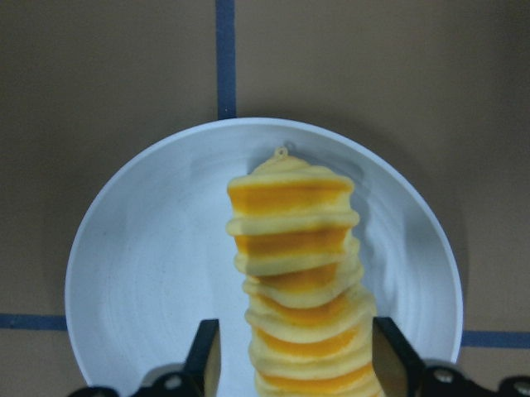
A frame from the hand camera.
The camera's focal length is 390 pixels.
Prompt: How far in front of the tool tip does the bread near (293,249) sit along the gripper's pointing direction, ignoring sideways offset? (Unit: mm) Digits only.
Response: 12

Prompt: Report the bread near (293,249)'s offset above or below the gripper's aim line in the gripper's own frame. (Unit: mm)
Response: up by 34

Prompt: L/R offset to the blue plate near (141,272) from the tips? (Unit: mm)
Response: left by 84

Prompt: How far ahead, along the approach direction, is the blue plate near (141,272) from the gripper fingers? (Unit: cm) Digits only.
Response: 6.1

